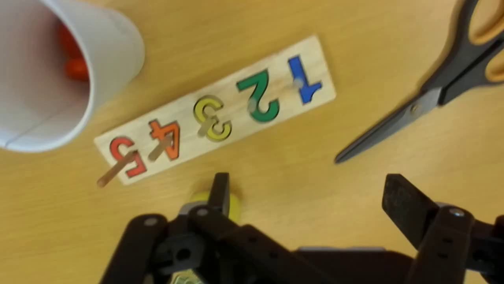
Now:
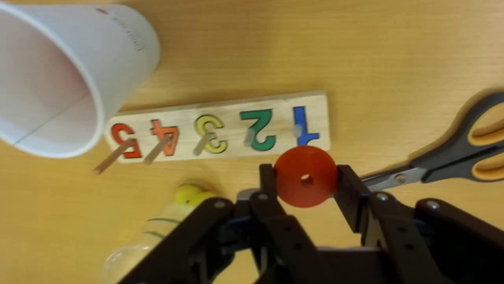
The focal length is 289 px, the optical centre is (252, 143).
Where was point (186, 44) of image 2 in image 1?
[165, 30]
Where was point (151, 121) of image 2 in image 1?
[149, 124]
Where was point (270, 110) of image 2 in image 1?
[265, 71]
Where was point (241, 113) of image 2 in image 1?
[237, 84]
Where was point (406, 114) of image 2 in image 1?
[401, 36]
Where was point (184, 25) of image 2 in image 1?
[158, 10]
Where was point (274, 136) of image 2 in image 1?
[276, 100]
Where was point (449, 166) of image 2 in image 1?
[463, 75]
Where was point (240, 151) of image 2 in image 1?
[246, 129]
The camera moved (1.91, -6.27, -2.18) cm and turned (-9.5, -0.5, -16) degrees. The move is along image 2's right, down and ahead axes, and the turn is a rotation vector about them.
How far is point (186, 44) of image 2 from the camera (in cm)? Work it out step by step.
Match in image 1: (165, 30)
Lens distortion: small
With the camera's turn undone = (165, 30) rotated by (9.5, 0.5, 16) degrees = (204, -51)
Disparity in y = -51 - 44 = -95 px
Pixels from centre = -51 - 143 = -194 px
Depth = (focal length * move down - pixels from centre * move ahead) / disparity = (289 * (-6.27) - (-194) * (-2.18)) / (-95) = (-1812.03 - 422.92) / (-95) = -2234.95 / (-95) = 23.5 cm
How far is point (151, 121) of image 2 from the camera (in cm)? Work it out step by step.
Match in image 1: (149, 124)
Lens distortion: small
With the camera's turn undone = (149, 124) rotated by (9.5, 0.5, 16) degrees = (165, 47)
Disparity in y = 47 - 121 = -74 px
Pixels from centre = 47 - 143 = -96 px
Depth = (focal length * move down - pixels from centre * move ahead) / disparity = (289 * (-6.27) - (-96) * (-2.18)) / (-74) = (-1812.03 - 209.28) / (-74) = -2021.31 / (-74) = 27.3 cm
